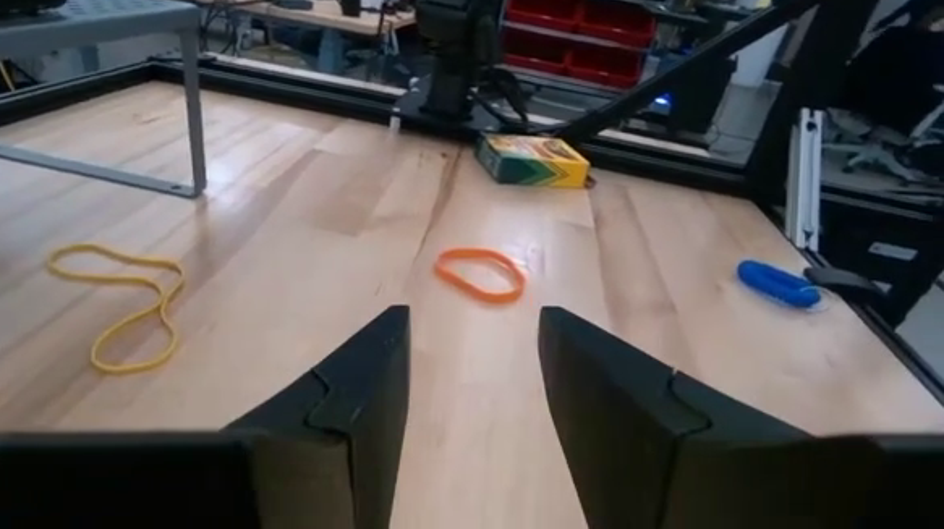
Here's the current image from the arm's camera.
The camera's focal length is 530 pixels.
By how much, and which way, is the yellow-green box seen at x=533, y=160 off to the side of the gripper?
89mm right.
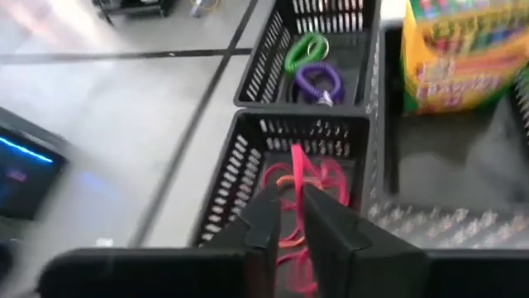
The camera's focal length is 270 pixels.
By how much, and which way, is the yellow-green box seen at x=463, y=50 off to the side of the gripper?
118mm right.
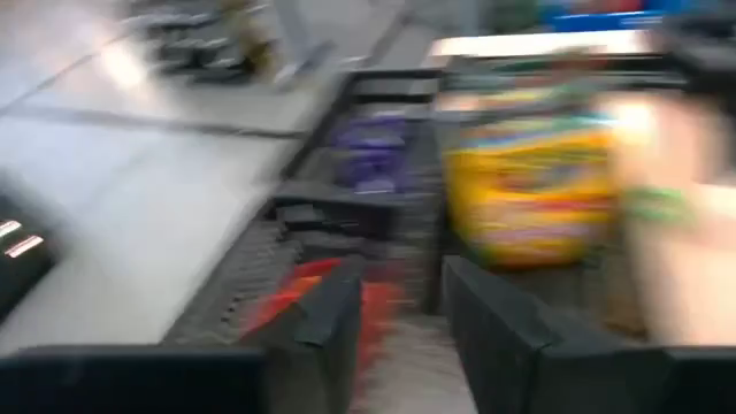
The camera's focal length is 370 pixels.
By how much, and which way, is the box seen at x=523, y=185 off to the side of the gripper?
67mm right.
